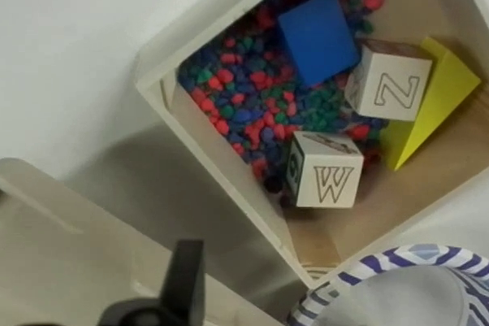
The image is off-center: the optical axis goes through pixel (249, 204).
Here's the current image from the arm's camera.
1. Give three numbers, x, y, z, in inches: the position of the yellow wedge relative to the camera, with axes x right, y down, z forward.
3.5, -2.0, 11.2
